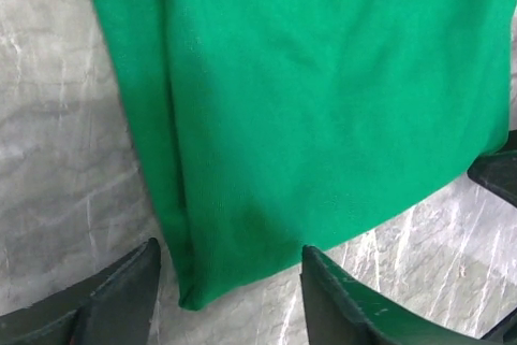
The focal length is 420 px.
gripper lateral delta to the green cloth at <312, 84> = 33 mm to the right
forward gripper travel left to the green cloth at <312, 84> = 68 mm
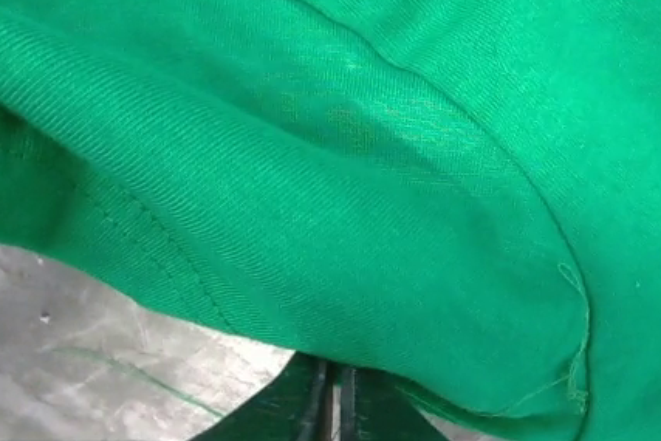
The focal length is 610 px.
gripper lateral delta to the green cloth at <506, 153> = 37 mm to the right
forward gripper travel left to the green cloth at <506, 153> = 22 mm
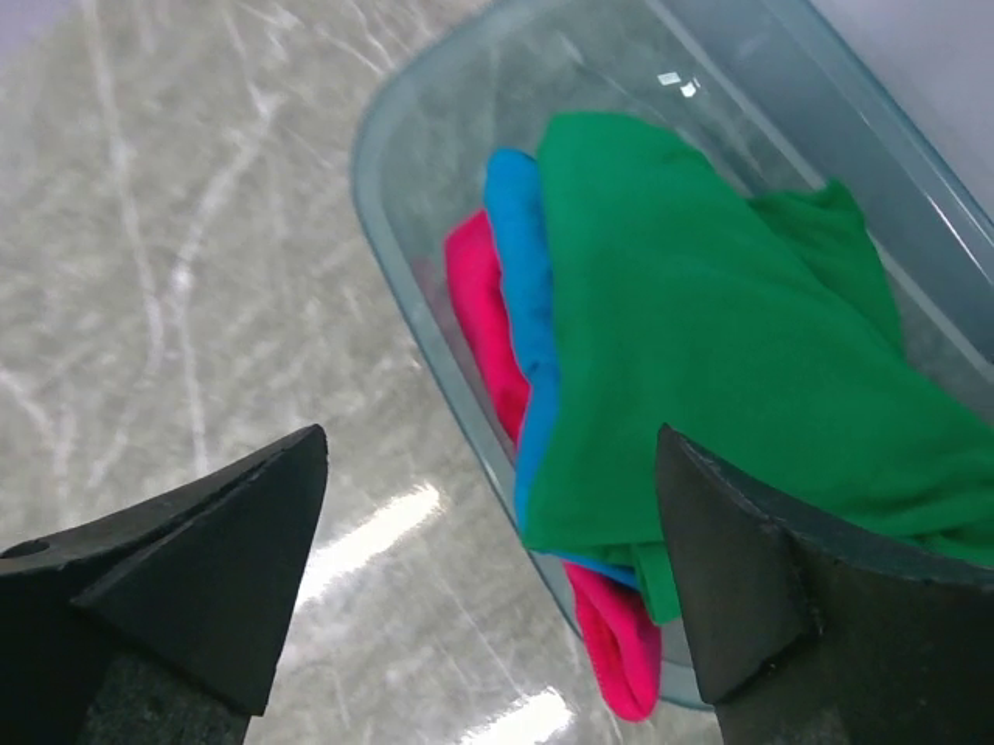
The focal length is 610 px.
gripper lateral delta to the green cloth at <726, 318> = 90 mm to the right
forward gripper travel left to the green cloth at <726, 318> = 88 mm
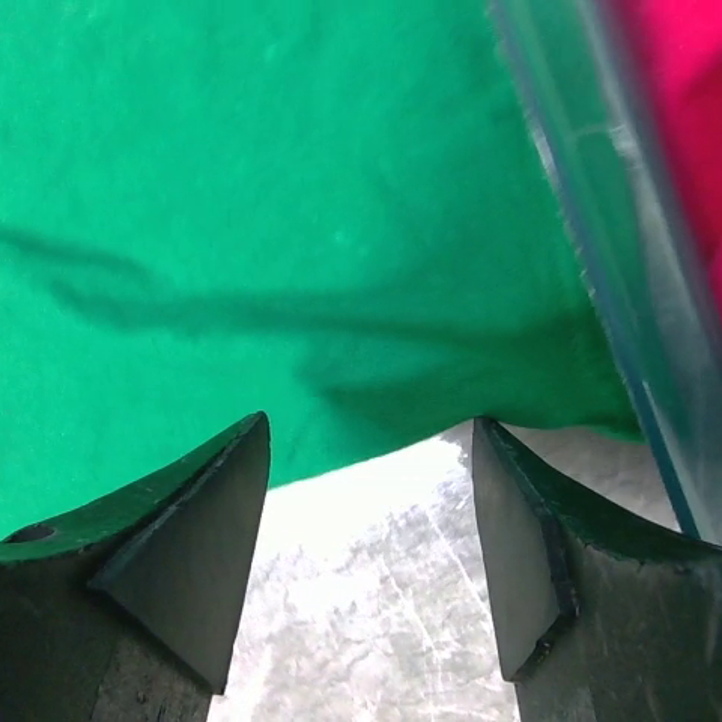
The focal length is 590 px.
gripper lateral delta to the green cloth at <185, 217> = 57 mm to the left
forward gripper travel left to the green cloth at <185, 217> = 65 mm
